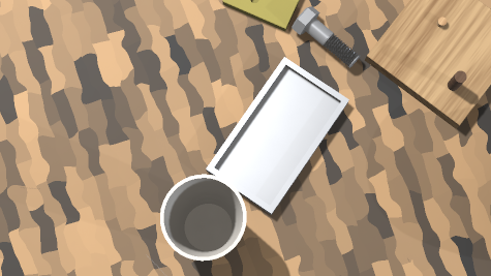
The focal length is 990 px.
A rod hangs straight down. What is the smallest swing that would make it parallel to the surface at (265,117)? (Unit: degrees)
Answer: 90
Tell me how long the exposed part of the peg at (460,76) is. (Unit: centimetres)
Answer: 3
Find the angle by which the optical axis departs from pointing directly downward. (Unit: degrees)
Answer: 10
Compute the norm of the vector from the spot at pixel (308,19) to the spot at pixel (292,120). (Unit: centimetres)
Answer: 9
